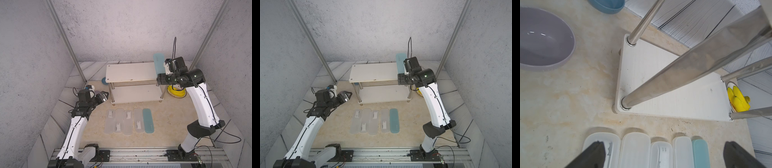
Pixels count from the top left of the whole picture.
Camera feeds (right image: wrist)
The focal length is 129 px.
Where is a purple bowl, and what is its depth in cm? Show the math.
Location: (529, 38)
Edges: (523, 69), (537, 8)
Apparent span = √((537 − 523)² + (69 − 8)²) = 63 px
Physical span ≈ 11.3 cm
Depth = focal length × physical span ÷ apparent span = 129 × 11.3 ÷ 63 = 23.1 cm
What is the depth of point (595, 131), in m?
0.286
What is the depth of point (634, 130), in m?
0.341
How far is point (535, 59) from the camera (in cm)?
25.7
